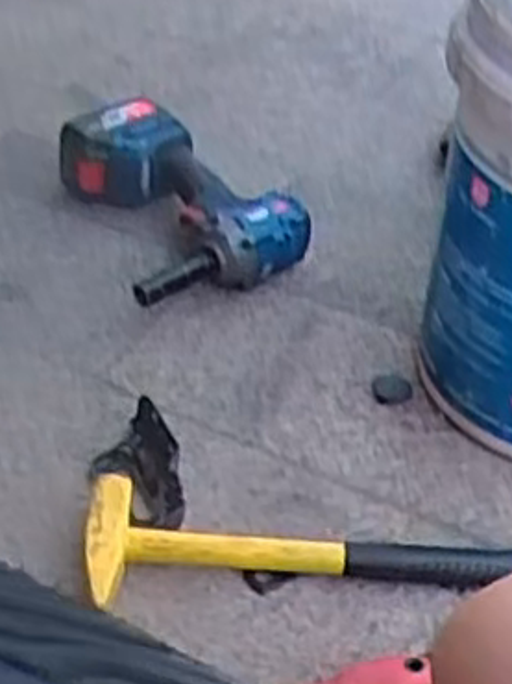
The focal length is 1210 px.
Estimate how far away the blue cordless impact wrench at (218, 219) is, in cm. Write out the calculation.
Opposite edges: (127, 98), (247, 290)
Actual size parallel to the image plane ≈ 20.7 cm
Size in the image = √((247 - 127)² + (290 - 98)²) = 226 px
Depth = focal length × actual size / size in the image = 1210 × 20.7 / 226 = 110.8 cm
